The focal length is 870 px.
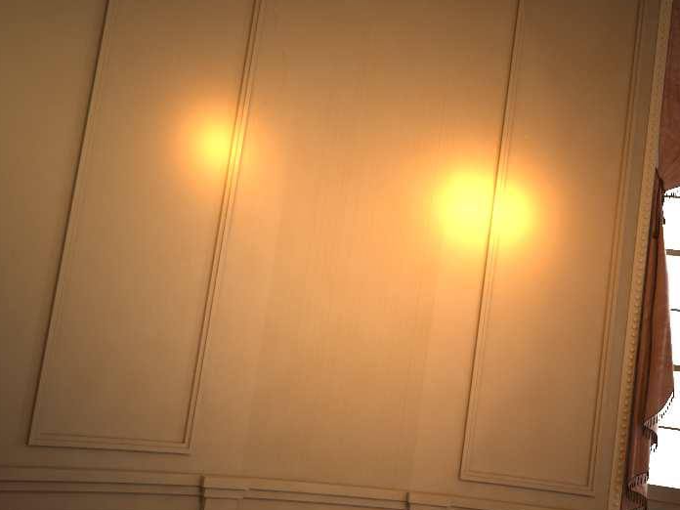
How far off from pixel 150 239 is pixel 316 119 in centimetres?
100

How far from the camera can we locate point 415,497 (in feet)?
13.4

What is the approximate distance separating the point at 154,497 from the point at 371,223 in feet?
5.28

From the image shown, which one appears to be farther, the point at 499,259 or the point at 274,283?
the point at 499,259

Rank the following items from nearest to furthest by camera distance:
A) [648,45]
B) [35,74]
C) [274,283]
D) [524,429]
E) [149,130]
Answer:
[35,74] → [149,130] → [274,283] → [524,429] → [648,45]

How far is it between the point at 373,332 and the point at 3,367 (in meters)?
1.67

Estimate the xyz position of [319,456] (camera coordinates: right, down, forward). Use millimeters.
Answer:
(-93, 949, 4058)

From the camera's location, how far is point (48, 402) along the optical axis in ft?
11.3

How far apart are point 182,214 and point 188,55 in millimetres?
697

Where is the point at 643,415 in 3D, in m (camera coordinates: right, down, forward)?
(1.51, 0.80, 4.22)

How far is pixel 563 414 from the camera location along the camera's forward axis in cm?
430

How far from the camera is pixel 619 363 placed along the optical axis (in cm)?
433

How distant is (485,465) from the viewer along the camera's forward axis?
4.25 meters

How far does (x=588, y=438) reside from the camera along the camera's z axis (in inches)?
169

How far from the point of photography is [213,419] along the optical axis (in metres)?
3.86

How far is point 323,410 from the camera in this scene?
4085 mm

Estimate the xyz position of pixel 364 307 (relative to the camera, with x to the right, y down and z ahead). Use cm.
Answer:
(12, 25, 420)

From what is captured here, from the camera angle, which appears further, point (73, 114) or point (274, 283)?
point (274, 283)

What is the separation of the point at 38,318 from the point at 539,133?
261cm

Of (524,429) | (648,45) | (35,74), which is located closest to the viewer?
(35,74)

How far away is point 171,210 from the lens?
12.4 ft

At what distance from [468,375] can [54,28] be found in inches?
95.8

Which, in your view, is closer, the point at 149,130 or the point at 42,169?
the point at 42,169
